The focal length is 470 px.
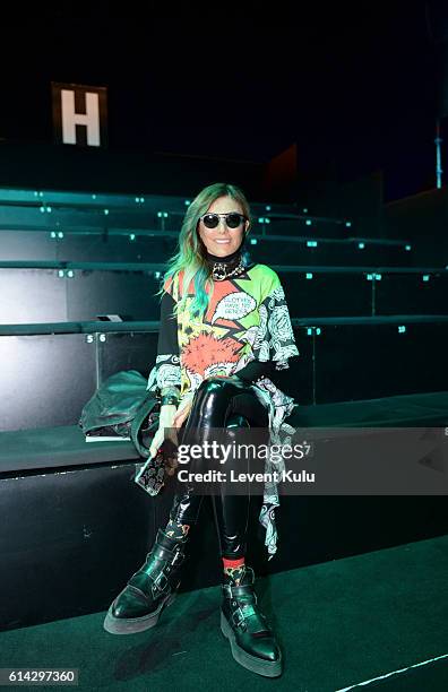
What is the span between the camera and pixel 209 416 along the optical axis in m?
1.22

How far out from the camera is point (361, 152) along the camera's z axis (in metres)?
4.78

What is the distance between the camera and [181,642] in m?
1.23

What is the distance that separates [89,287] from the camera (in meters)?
2.38

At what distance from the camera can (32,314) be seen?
2355 millimetres

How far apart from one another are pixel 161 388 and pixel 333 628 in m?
0.81

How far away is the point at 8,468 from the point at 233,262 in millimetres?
877

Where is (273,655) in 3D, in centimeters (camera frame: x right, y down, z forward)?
(12, 72, 111)

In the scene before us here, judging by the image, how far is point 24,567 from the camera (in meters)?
1.29

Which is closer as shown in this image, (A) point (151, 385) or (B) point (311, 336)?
(A) point (151, 385)

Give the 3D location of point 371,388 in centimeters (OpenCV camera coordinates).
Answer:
(67, 19, 217)

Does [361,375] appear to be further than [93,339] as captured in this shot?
Yes

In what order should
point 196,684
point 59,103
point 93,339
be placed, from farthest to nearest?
point 59,103 → point 93,339 → point 196,684

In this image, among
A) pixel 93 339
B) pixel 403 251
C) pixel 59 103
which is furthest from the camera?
pixel 59 103

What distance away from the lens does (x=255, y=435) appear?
51.7 inches

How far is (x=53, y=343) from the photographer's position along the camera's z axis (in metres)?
1.73

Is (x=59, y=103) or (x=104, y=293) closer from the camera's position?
(x=104, y=293)

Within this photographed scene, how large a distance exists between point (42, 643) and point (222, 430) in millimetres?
725

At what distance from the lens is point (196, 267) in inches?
59.0

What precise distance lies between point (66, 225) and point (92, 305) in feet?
4.83

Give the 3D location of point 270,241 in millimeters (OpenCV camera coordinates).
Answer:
(313, -697, 3160)

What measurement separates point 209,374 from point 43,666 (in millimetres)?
839

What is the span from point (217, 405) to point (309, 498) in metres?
0.59
